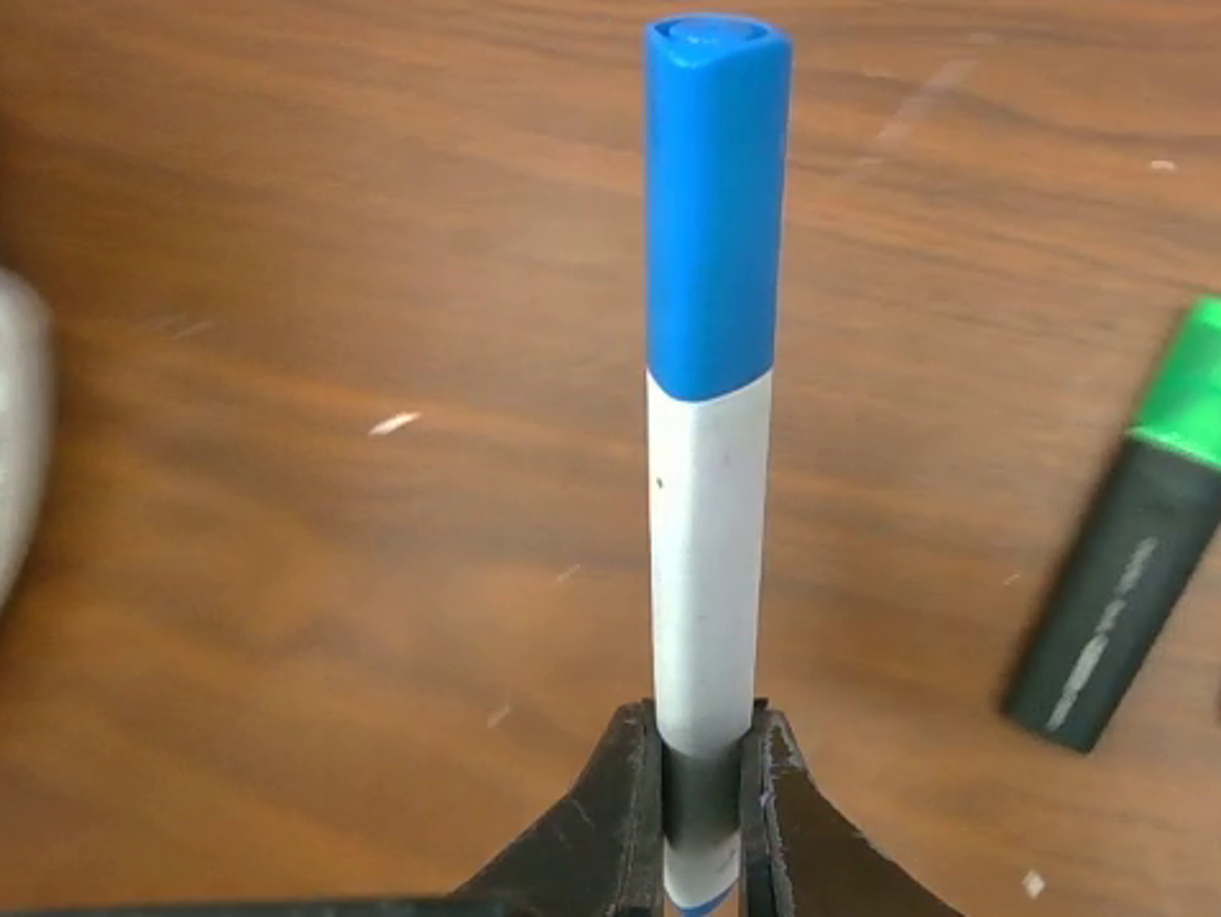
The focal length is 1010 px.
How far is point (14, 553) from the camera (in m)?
0.309
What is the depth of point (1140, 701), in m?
0.244
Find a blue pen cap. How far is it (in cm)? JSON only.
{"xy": [719, 70], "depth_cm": 8.4}
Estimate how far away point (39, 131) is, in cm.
30.6
